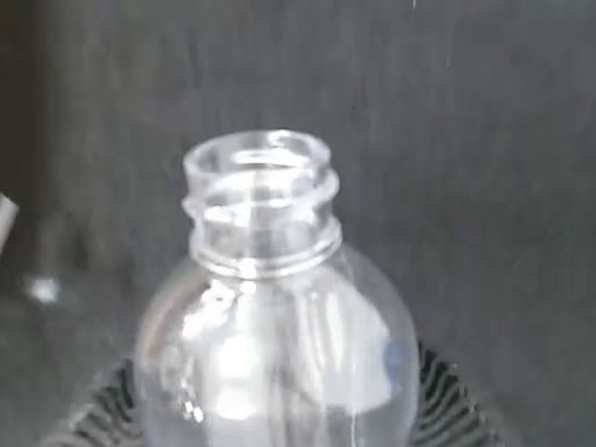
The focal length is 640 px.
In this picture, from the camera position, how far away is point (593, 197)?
19.4 centimetres

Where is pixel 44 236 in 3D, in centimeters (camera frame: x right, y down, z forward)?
(-7.5, 0.4, 19.1)

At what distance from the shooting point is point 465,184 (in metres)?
0.194

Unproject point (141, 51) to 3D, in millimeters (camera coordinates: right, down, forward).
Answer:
(-46, -50, 193)

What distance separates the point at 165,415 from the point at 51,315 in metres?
0.104

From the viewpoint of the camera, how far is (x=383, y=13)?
194mm

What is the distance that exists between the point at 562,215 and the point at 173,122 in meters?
0.121

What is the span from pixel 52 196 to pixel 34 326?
3.9 cm

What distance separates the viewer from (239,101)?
7.59 inches

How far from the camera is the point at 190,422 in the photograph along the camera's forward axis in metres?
0.099

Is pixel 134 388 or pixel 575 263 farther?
pixel 575 263

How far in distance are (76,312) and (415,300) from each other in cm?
10.2

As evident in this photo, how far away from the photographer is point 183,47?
0.193 meters

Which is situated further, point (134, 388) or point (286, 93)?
point (286, 93)

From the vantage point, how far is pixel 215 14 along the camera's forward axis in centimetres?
19.3

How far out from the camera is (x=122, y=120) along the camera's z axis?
0.192m

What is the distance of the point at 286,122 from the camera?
19.3 centimetres

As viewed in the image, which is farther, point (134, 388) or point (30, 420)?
point (30, 420)

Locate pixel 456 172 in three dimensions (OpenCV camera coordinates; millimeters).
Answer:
(48, -16, 194)

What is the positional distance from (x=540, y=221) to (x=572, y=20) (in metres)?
0.061

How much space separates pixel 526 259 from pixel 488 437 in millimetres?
111
